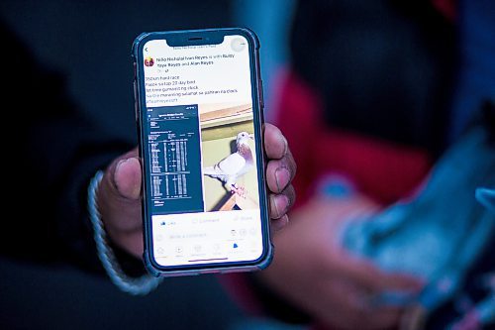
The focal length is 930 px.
* **depth to pixel column 338, row 191:** 0.784 m.
* **distance between the white rope bracelet located at column 109, row 254 and the phone case located at column 260, row 159:** 0.117 m.
* **the smartphone located at column 202, row 151 distance from lens:** 0.561 m.
